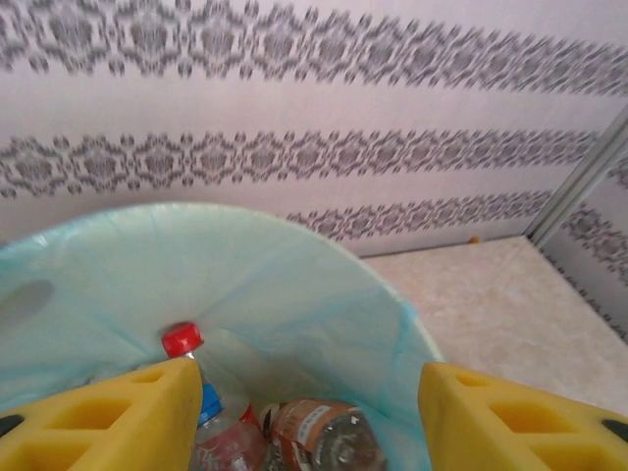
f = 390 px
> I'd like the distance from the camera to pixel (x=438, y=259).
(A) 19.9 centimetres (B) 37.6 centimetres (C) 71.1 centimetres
C
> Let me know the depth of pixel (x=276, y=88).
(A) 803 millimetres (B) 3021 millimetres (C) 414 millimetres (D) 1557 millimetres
C
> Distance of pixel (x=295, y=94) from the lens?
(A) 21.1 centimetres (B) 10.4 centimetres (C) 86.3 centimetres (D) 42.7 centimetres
D
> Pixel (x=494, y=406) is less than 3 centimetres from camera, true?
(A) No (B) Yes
A
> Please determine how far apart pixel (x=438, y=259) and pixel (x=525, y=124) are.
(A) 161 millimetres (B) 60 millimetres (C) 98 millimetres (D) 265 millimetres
D
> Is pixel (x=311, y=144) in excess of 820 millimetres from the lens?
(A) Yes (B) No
B
